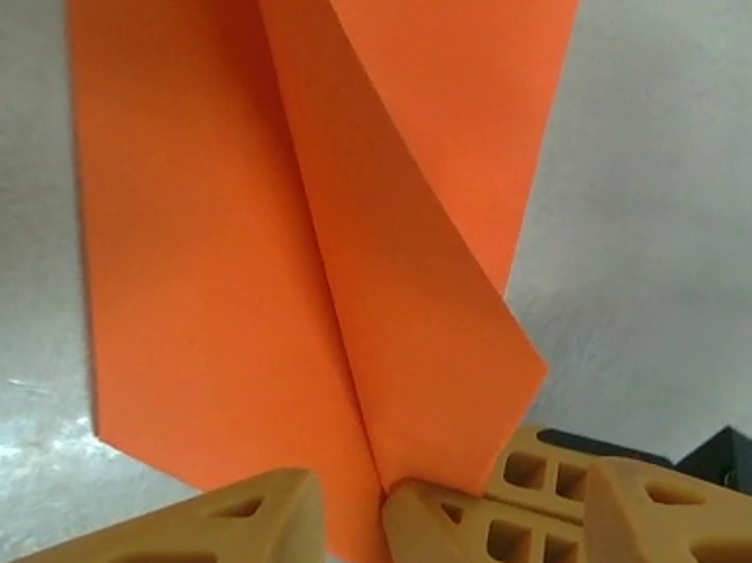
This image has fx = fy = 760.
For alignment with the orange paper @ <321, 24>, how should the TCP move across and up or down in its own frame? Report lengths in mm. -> To center the orange paper @ <321, 24> on the tool axis, the gripper moves 18 mm left and 50 mm up.
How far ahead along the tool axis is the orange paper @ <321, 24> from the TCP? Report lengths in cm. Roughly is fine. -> Counting only the direction the gripper points, the orange paper @ <321, 24> is ahead of the jaw tips by 4 cm.
